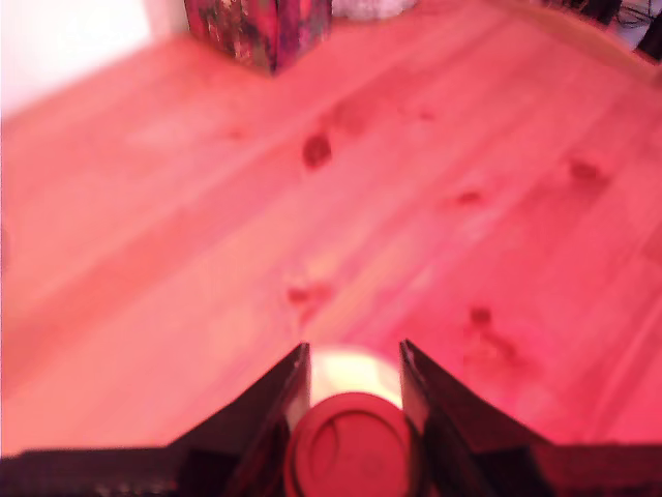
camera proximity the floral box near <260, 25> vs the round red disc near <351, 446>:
round red disc
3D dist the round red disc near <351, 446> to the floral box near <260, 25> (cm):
44
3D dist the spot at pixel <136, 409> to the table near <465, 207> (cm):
28
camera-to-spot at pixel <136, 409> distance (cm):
29
